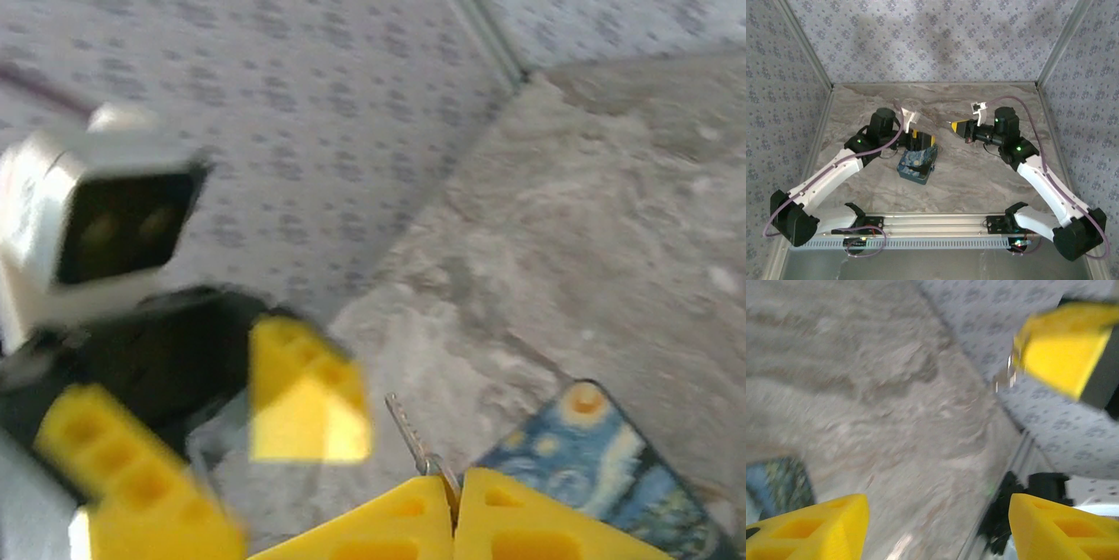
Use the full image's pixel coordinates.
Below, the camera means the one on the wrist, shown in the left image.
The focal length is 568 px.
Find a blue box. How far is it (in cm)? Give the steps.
Location: (626, 494)
Edge pixels: (529, 419), (733, 544)
Apparent size = √((733 − 529)² + (544 − 419)²) = 239 px
Physical size ≈ 13.1 cm
Depth = focal length × physical size ÷ apparent size = 568 × 13.1 ÷ 239 = 31.1 cm
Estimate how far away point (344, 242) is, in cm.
81.2
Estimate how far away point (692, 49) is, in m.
0.646
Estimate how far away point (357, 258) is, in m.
0.831
